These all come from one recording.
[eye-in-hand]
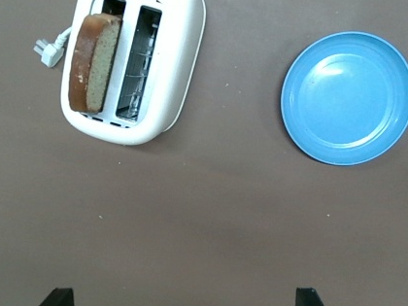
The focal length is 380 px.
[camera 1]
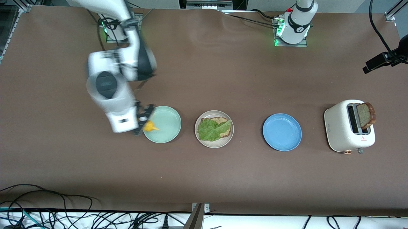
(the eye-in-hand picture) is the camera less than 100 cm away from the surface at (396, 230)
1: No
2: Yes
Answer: 2: Yes
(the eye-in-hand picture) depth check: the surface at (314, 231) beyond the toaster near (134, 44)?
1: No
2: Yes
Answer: 2: Yes
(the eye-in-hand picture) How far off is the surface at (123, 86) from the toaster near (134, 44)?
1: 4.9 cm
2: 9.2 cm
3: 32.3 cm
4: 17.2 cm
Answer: 1: 4.9 cm
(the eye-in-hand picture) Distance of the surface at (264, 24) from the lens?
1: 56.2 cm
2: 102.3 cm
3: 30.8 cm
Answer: 1: 56.2 cm
